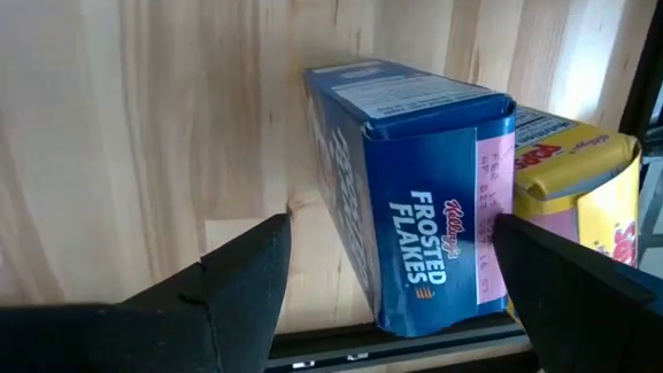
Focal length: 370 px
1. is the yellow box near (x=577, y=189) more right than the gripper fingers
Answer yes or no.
yes
